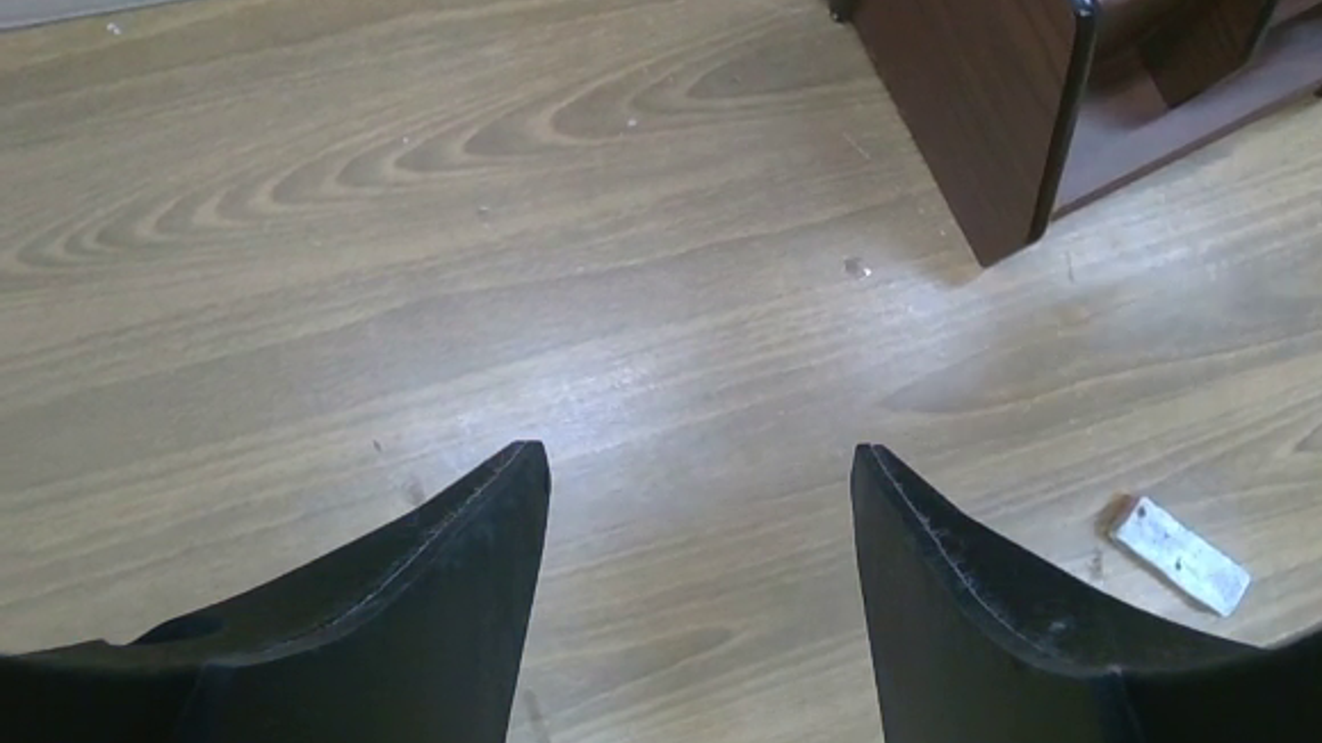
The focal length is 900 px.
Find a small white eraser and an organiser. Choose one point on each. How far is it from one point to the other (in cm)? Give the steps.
Small white eraser: at (1147, 532), depth ≈ 34.8 cm
Organiser: at (1045, 87), depth ≈ 27.0 cm
Gap across the image ≈ 16.5 cm
Depth gap = 34.8 − 27.0 = 7.8 cm
Straight-line distance = √(gap across the image² + depth gap²) = √(16.5² + 7.8²) = 18.3 cm
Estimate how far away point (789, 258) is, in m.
0.36
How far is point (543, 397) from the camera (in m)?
0.35
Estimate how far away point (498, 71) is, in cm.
36.4
